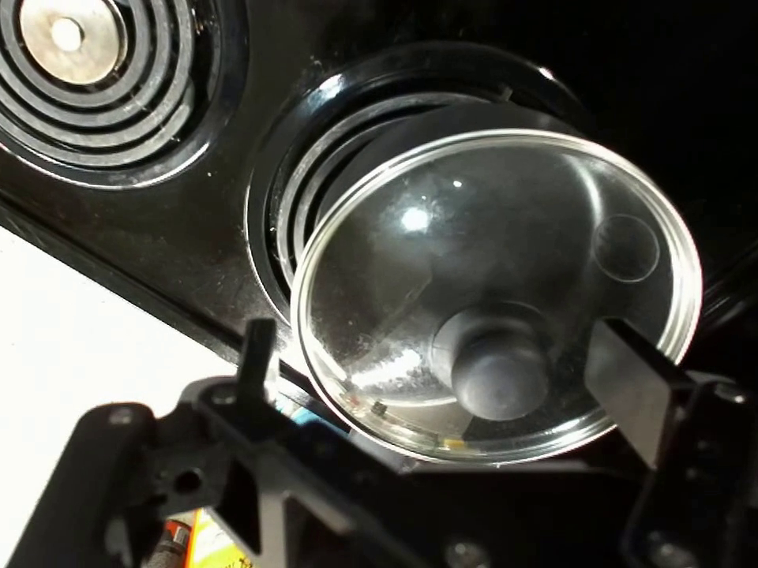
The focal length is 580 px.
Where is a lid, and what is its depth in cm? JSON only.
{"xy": [505, 237], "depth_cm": 26.9}
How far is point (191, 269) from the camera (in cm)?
40.2
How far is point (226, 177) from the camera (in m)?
0.366
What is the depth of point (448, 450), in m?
0.335
